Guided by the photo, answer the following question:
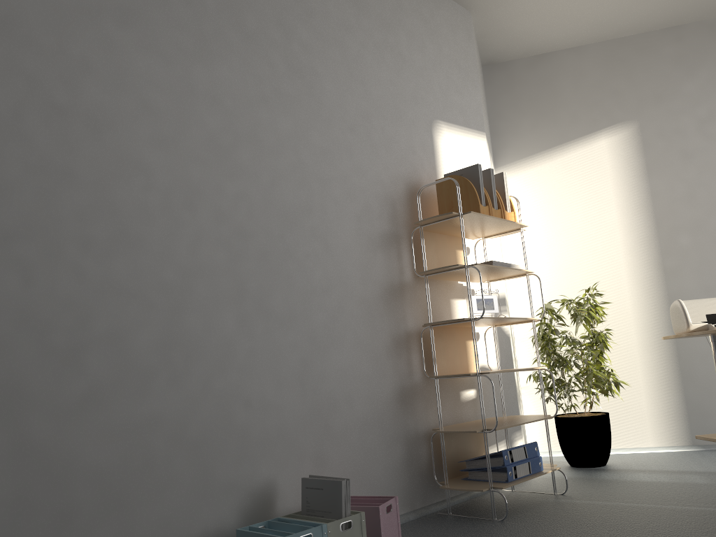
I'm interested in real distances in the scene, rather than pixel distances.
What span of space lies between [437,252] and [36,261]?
197 centimetres

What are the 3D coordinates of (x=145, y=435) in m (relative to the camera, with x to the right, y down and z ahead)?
(-0.69, 0.54, 2.00)

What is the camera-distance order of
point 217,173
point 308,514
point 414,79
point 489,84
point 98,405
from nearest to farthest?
point 98,405
point 308,514
point 217,173
point 414,79
point 489,84

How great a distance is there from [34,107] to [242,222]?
0.82m

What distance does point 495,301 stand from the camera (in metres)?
3.16

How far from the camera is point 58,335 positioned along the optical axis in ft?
6.09

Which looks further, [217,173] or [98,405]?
[217,173]

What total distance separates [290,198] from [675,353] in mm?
3049

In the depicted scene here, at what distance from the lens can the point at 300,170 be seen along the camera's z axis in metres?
2.72

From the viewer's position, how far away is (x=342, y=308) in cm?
276

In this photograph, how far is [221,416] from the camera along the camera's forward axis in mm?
2214

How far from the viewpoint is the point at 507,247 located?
465 cm

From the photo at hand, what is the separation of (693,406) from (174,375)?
11.7 ft

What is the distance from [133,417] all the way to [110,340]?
26cm

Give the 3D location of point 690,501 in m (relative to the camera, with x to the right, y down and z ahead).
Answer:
(1.47, 1.03, 2.74)

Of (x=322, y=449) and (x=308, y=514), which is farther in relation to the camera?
(x=322, y=449)

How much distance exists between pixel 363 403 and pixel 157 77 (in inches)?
62.1

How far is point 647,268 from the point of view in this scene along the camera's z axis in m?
4.36

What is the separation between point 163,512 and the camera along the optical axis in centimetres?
200

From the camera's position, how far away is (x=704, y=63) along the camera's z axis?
4440 millimetres

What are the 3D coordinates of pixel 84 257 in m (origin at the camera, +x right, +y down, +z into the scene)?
(-0.86, -0.03, 1.95)

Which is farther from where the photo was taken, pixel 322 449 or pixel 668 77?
pixel 668 77

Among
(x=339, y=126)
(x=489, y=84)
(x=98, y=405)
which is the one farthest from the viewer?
(x=489, y=84)
